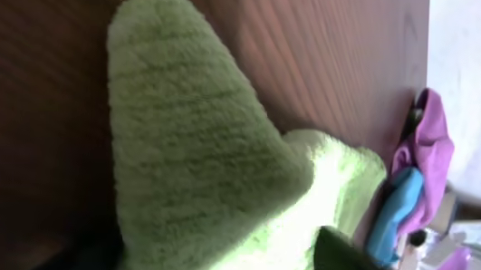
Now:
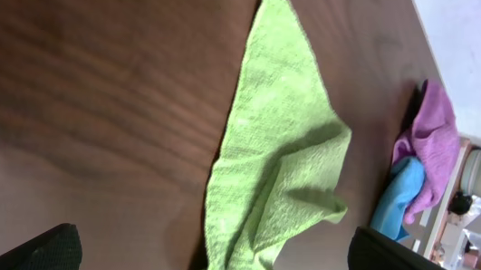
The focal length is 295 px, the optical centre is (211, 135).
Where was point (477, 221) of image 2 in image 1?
[431, 255]
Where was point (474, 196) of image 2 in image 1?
[428, 229]
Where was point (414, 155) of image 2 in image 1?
[415, 166]
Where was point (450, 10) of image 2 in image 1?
[458, 16]
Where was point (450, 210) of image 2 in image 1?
[409, 242]
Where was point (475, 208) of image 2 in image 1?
[429, 241]
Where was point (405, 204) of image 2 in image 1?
[396, 223]
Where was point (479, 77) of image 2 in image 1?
[459, 100]
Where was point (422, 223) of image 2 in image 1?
hidden
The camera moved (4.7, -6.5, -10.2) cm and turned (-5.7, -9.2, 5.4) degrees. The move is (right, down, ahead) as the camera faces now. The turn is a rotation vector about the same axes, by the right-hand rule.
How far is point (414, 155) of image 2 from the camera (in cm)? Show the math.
In image 1: (415, 166)
Lens distortion: small
Without the rotation = (415, 166) rotated by (5.7, 9.2, -5.4) degrees = (495, 114)
Disparity in x = 495 − 414 = 81 px
Pixels from centre = 495 − 211 = 284 px
Depth = (focal length × move right − pixels from centre × move ahead) / disparity = (295 × 4.7 − 284 × (-10.2)) / 81 = (1386.5 − (-2896.8)) / 81 = 4283.3 / 81 = 52.9 cm
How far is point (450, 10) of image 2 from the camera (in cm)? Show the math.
In image 1: (458, 16)
Lens distortion: small
Without the rotation = (458, 16) rotated by (5.7, 9.2, -5.4) degrees = (553, -76)
Disparity in x = 553 − 450 = 103 px
Pixels from centre = 553 − 211 = 342 px
Depth = (focal length × move right − pixels from centre × move ahead) / disparity = (295 × 4.7 − 342 × (-10.2)) / 103 = (1386.5 − (-3488.4)) / 103 = 4874.9 / 103 = 47.3 cm
